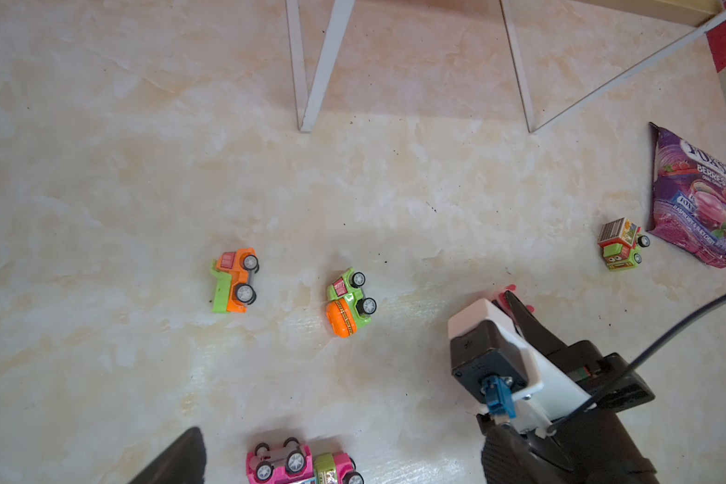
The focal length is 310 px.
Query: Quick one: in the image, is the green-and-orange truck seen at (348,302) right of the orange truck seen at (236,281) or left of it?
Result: right
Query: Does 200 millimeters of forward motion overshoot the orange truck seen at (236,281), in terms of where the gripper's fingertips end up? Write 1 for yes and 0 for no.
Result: 1
